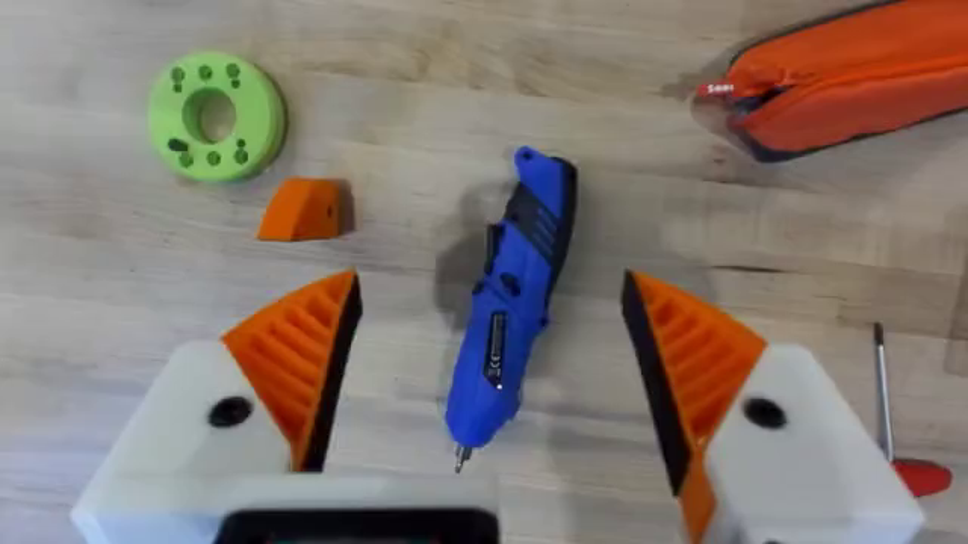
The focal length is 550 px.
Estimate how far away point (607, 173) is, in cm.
38.8
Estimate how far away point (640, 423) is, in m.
0.40
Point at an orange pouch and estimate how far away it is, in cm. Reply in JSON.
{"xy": [838, 82], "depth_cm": 29.7}
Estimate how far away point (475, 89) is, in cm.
38.5
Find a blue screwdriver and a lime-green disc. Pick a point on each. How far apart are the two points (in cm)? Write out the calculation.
Blue screwdriver: pixel (530, 236), depth ≈ 35.6 cm
Lime-green disc: pixel (206, 74), depth ≈ 37.4 cm
Offset in the image plane ≈ 24.4 cm
Depth offset = 37.4 − 35.6 = 1.8 cm
Total distance = √(offset in the image plane² + depth offset²) = √(24.4² + 1.8²) = 24.5 cm
